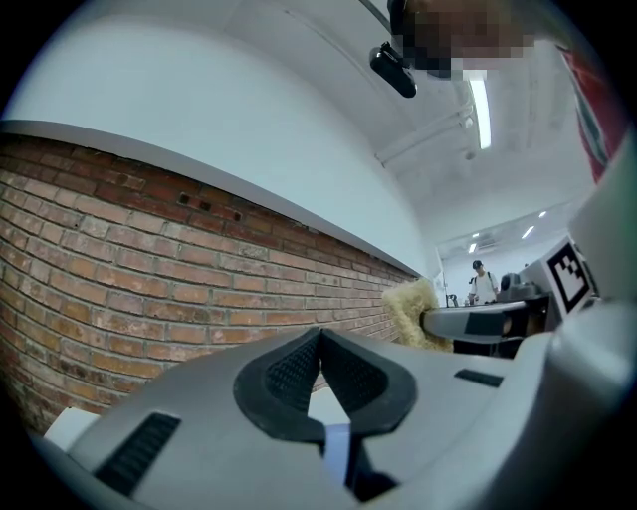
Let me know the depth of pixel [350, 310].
33.1 inches

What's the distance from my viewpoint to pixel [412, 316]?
4.9 inches

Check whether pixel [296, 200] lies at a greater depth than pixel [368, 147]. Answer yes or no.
no

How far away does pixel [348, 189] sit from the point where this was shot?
34.4 inches

